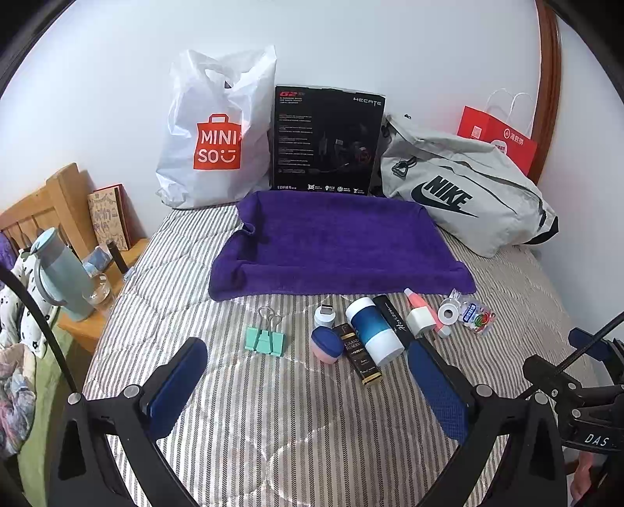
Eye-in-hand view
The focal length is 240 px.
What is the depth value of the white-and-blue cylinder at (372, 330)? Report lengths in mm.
242
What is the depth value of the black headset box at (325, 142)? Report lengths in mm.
422
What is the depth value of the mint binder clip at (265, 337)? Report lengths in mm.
252
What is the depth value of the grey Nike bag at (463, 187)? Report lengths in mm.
365
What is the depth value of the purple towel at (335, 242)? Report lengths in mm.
385
